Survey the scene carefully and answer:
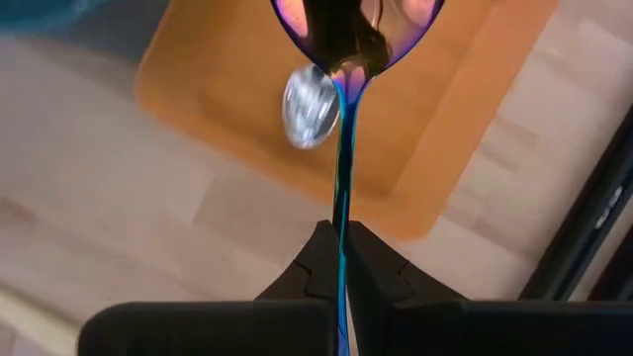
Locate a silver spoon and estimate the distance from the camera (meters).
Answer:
[309,104], 0.235 meters

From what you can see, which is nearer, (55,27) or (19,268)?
(55,27)

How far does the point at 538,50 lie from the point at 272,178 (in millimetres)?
231

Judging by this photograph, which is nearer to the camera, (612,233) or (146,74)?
(146,74)

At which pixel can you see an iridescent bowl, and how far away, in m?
(357, 29), 0.086 m

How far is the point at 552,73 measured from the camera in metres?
0.25

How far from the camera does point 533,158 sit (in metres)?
0.26

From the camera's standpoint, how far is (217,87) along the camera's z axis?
0.24 metres

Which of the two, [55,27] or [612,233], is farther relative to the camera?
[612,233]

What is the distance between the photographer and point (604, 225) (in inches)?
10.21

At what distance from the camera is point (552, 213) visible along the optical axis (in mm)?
266

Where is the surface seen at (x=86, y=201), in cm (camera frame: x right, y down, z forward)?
(-17.5, 1.7, 24.5)

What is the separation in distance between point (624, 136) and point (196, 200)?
0.34 m

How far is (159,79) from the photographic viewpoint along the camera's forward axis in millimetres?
237

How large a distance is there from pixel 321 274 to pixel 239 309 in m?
0.04

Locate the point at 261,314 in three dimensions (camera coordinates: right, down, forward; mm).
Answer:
(-6, 15, 34)

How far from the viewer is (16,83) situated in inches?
9.10

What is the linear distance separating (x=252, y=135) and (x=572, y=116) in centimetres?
25.6

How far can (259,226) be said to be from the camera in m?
0.26
